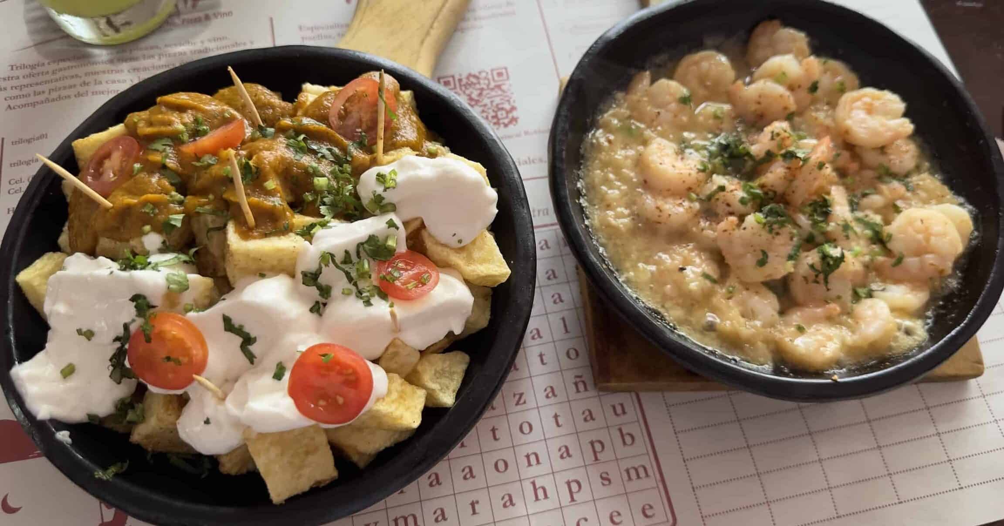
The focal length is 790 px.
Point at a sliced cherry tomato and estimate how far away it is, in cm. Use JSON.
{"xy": [330, 383], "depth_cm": 21.2}
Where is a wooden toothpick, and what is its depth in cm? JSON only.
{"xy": [380, 119], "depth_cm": 24.6}
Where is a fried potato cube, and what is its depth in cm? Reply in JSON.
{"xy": [263, 252], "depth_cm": 22.4}
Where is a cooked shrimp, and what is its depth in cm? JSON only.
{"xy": [756, 248], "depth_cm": 27.9}
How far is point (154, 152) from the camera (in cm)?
24.5
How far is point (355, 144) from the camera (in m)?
0.259
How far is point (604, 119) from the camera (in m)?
0.316
